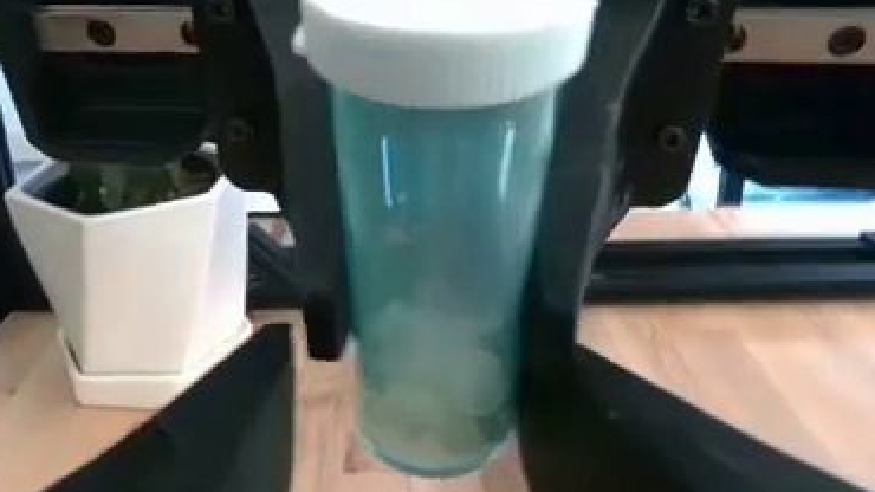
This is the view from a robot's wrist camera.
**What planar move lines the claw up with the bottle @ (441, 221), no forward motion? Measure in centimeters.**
right: 0.1 cm, up: 2.6 cm

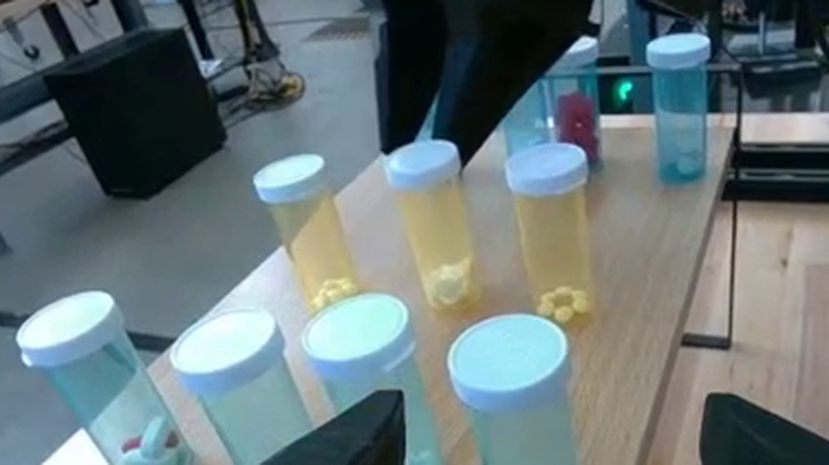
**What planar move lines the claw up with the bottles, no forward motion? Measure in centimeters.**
left: 0.8 cm, down: 2.3 cm

